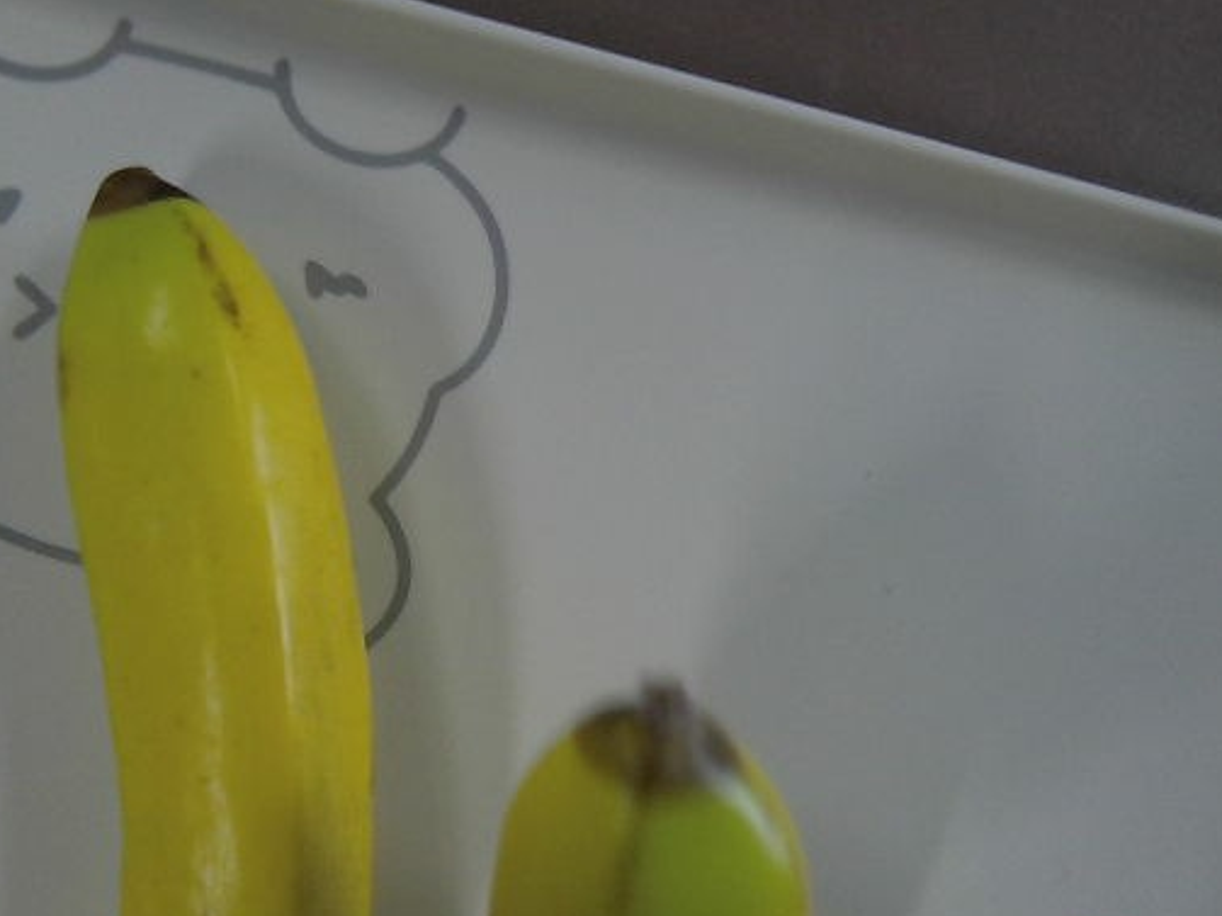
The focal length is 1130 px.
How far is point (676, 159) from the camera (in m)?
0.192
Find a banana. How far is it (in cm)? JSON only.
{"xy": [207, 509], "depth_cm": 15.7}
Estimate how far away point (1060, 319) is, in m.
0.201
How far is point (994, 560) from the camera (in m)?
0.203
